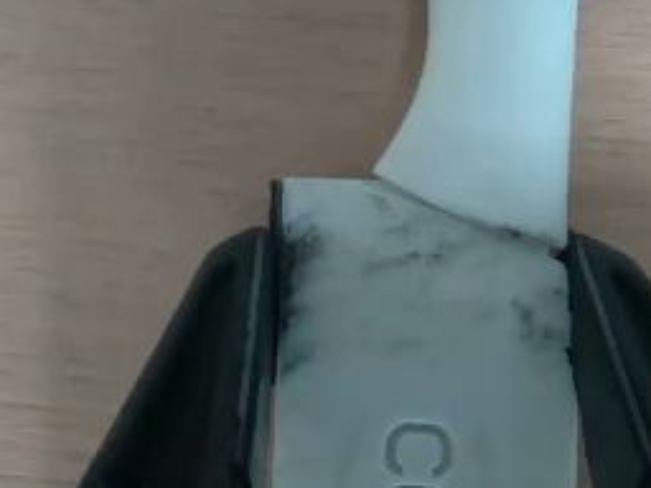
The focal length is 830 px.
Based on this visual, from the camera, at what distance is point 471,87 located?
0.131 m

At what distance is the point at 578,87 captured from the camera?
149 mm

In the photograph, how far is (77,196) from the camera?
5.86 inches

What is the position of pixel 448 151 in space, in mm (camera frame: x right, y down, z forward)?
(19, -14, 129)

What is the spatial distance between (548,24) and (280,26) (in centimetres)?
4.8

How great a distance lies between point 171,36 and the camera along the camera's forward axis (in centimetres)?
15.3

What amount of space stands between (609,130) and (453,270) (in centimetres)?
4.5

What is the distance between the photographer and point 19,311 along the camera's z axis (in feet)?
0.478

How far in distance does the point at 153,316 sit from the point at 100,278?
0.038 ft

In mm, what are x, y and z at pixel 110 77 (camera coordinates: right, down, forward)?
(-38, -30, 152)

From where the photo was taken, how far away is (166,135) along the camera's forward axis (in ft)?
0.493

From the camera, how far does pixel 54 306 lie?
14.6cm

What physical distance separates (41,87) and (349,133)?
0.056 meters

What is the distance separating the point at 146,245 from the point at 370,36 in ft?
0.179

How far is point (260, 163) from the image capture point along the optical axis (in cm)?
14.9

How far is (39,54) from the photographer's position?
0.504ft

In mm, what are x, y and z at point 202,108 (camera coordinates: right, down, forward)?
(-22, -24, 151)
